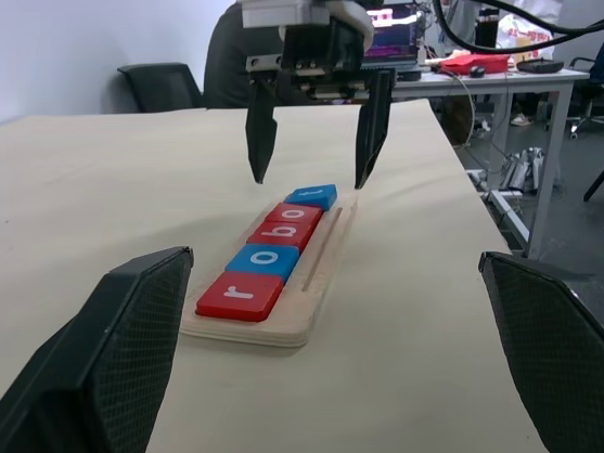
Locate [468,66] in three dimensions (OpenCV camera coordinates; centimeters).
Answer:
(51.5, -49.4, 131.3)

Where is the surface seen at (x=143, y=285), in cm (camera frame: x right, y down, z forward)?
(-2.7, 1.0, 7.3)

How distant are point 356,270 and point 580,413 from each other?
15.6 centimetres

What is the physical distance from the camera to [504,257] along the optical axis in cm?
9.2

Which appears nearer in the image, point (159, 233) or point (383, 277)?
point (383, 277)

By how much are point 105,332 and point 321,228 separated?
202 millimetres

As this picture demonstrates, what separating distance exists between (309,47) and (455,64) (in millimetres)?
1245

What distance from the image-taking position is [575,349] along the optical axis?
0.066 m

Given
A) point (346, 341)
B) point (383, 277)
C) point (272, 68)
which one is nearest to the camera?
point (346, 341)

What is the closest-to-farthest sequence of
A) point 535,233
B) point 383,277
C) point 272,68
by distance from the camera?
point 383,277
point 272,68
point 535,233

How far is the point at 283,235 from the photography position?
0.784 ft

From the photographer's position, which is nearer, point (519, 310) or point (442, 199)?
point (519, 310)

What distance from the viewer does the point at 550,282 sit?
73 millimetres

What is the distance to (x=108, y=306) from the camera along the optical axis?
0.066 m

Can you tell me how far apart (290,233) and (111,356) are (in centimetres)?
18.2

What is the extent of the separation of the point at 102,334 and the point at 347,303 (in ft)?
0.461

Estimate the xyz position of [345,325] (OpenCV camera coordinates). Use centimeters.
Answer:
(1.8, 4.2, 17.7)

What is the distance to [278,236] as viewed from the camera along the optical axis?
0.238 m

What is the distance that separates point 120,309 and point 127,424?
18mm

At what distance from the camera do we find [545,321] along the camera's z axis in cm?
7.4

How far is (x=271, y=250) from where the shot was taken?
0.223m

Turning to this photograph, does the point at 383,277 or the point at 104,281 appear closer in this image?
the point at 104,281

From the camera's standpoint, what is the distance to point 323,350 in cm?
16.4
